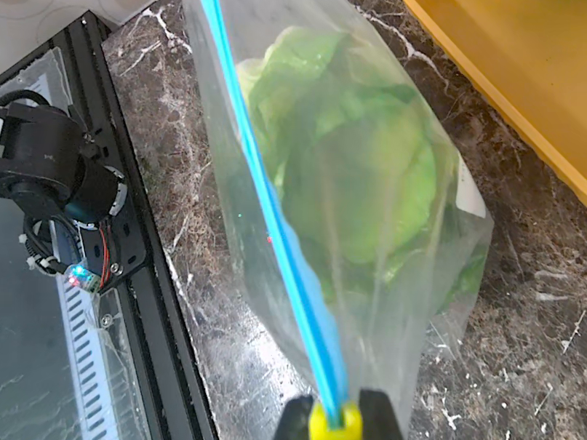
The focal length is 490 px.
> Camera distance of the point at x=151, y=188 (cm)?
About 58.4 centimeters.
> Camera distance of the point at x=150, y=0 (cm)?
About 75.5 centimeters.
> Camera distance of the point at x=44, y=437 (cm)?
About 53.7 centimeters.
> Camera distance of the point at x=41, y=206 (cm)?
About 50.7 centimeters.
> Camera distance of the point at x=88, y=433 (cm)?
About 51.9 centimeters.
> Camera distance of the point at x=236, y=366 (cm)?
About 48.0 centimeters.
